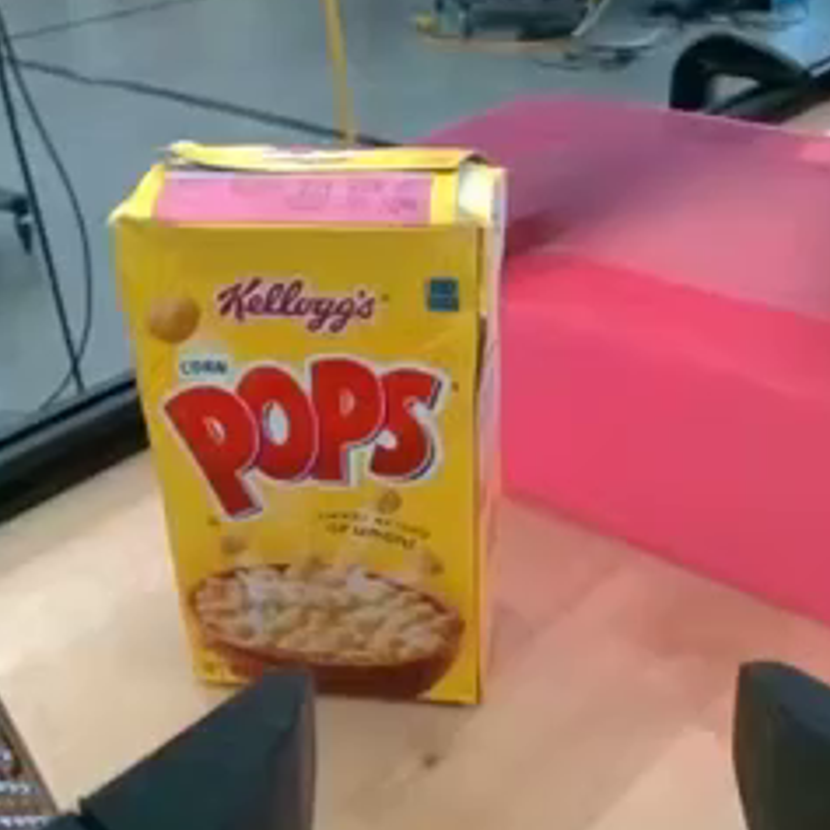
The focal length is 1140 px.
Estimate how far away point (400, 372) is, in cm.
23.2
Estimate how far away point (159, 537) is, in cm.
34.9
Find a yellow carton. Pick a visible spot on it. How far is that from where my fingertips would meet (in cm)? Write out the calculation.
Where the fingertips would meet: pixel (516, 702), depth ~ 11.0 cm
Yellow carton: pixel (306, 260), depth ~ 22.1 cm
Forward = object depth - fingertip depth = 22.1 - 11.0 = 11.1 cm
Right of the fingertips ~ -3.0 cm
Down from the fingertips ~ -6.6 cm
Straight-line distance = sqrt(forward**2 + right**2 + down**2) = sqrt(11.1**2 + (-3.0)**2 + (-6.6)**2) = 13.3 cm
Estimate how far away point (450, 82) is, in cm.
389.7
